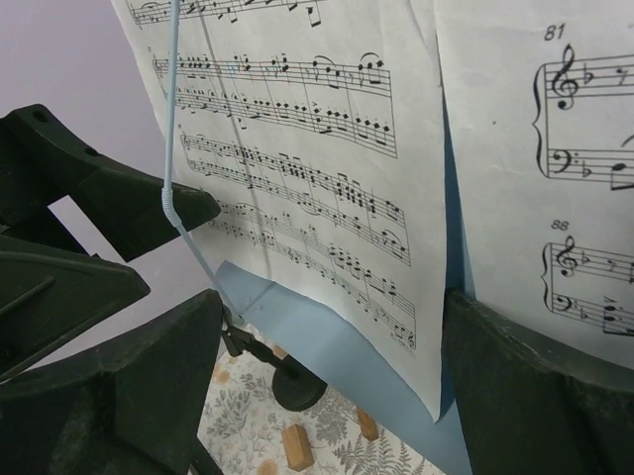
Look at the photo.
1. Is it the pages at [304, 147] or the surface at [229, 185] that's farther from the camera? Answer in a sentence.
Looking at the pages at [304, 147] and the surface at [229, 185], the one further back is the surface at [229, 185].
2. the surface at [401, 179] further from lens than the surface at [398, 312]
Nope.
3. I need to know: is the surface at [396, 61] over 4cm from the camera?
Yep.
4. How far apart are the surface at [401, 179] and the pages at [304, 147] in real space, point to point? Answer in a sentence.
The estimated distance from the pages at [304, 147] to the surface at [401, 179] is 5.0cm.
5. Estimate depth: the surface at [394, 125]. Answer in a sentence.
Looking through the camera, the surface at [394, 125] is about 11.8cm away.
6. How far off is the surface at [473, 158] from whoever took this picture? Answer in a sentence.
Relative to the camera, the surface at [473, 158] sits at a depth of 10.0cm.
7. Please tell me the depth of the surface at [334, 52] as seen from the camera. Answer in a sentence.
Relative to the camera, the surface at [334, 52] sits at a depth of 12.5cm.
